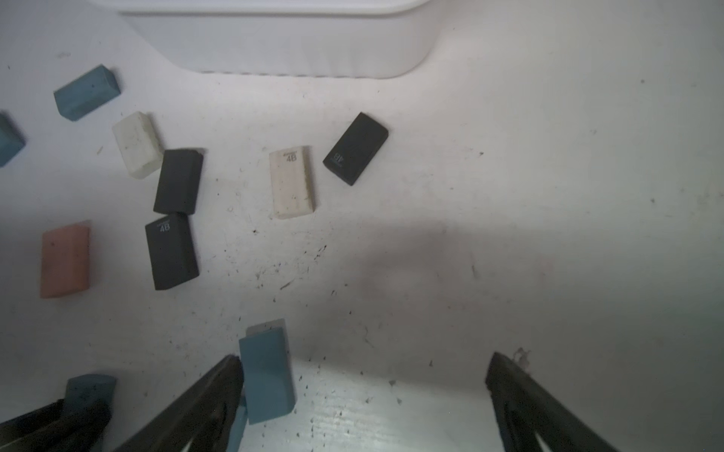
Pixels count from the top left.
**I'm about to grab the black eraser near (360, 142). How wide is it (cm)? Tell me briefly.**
2.6 cm

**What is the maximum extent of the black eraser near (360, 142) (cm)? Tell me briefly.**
4.5 cm end to end.

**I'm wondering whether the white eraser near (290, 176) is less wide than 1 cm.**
No.

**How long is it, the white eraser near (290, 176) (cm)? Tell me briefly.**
Maybe 4.6 cm.

